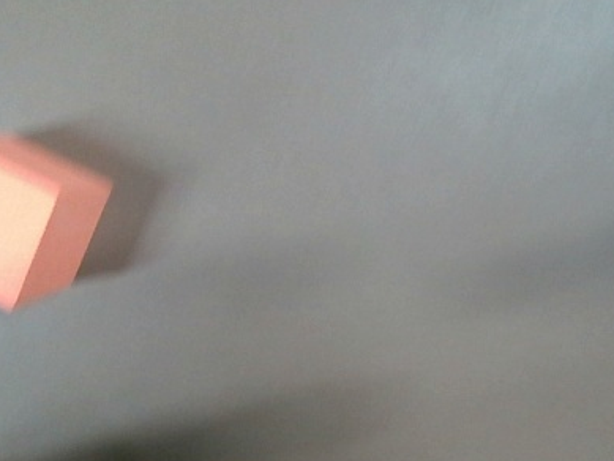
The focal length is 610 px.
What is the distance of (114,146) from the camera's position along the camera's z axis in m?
0.338

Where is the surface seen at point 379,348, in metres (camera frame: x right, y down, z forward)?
(0.041, 0.066, 0.340)

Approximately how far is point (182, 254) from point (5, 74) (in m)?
0.129

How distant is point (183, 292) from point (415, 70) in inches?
6.82

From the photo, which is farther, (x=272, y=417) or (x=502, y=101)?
(x=272, y=417)

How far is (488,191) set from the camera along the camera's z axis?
32.7cm

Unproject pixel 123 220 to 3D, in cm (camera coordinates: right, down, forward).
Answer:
(-9.8, -0.5, 34.1)

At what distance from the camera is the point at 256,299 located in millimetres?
341

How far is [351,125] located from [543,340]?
161mm

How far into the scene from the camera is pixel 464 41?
0.320 meters

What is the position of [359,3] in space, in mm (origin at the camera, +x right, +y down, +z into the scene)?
(27, -116, 322)

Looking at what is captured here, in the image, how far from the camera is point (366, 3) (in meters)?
0.321

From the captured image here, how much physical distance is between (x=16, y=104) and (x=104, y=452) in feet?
0.649

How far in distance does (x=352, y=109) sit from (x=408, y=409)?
171 millimetres

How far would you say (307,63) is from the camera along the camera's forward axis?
1.072ft

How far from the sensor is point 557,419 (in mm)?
337

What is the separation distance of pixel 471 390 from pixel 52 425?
0.792ft

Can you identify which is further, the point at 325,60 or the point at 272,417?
the point at 272,417

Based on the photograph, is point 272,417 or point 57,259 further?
point 272,417

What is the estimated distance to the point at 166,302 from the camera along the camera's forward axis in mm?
344

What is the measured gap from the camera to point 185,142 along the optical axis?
13.19 inches
